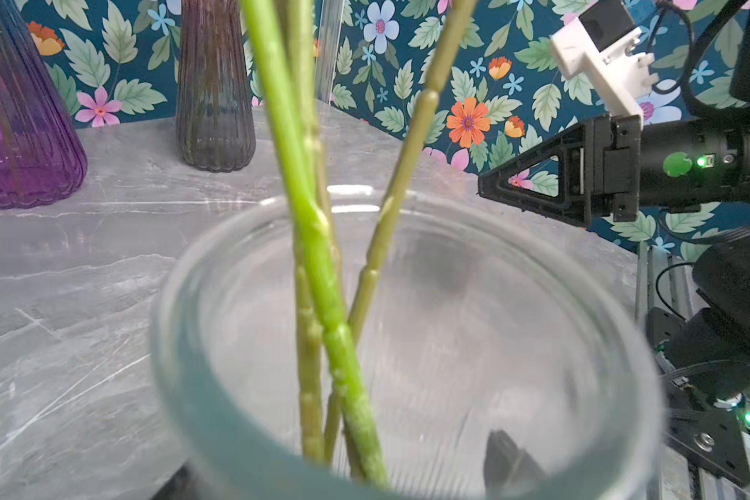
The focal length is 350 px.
If a cursor that belongs on the purple vase at (12, 158) sat on the stem at (366, 432) instead, which way would it be off, right or left? Answer: right
With y measured upward from the image's bottom edge, is the y of the purple vase at (12, 158) greater than the y of the stem at (366, 432)? Answer: yes
Suppose a cable pulls the purple vase at (12, 158) and the stem at (366, 432) toward the lens at the same speed. Does the purple vase at (12, 158) arrive first? Answer: no
Turn the picture a quarter turn clockwise: would the stem at (366, 432) be above or below the purple vase at (12, 158)? Answer: below
Reading the picture as a north-up map, is the stem at (366, 432) further south than the purple vase at (12, 158)? Answer: yes
